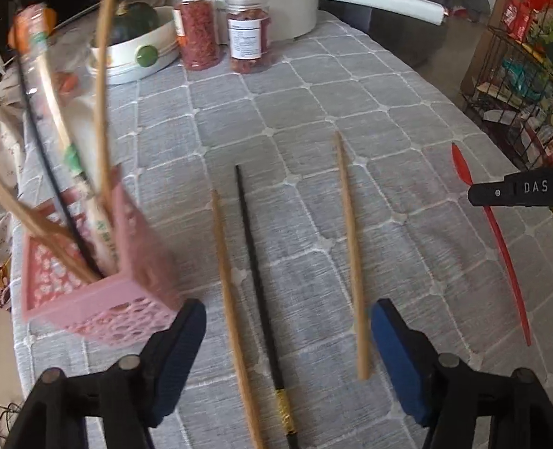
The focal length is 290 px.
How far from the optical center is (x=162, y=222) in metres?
0.242

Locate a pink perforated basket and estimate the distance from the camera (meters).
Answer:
[102, 301], 0.122 meters

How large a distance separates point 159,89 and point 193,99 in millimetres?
67

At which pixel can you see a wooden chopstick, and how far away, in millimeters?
(234, 335), 186 millimeters

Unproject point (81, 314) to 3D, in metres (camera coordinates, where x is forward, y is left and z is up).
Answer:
(0.124, 0.104, -0.047)

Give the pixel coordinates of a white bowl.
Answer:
(135, 52)

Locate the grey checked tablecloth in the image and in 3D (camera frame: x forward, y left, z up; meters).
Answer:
[347,89], at (0.333, -0.089, 0.172)

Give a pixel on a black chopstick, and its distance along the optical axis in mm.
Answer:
[263, 301], 203 mm

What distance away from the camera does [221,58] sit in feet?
1.247

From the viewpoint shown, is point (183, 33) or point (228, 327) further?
point (183, 33)

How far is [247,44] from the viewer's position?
1.037ft

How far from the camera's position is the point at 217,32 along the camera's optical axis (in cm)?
34.1

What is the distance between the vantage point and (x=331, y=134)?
291 mm

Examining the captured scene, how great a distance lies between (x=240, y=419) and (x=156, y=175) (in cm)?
22.8

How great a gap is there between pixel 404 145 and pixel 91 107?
28.5cm

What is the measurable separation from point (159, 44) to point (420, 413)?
1.476 ft

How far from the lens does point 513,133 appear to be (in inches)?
15.79

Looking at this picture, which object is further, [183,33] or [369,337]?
[183,33]

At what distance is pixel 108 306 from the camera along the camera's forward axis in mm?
129

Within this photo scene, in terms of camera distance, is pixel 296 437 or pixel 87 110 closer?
pixel 87 110

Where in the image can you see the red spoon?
[501,249]

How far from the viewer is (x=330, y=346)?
0.611ft

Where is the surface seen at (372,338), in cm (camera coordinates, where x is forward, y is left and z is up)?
(18.5, -6.7, -8.0)
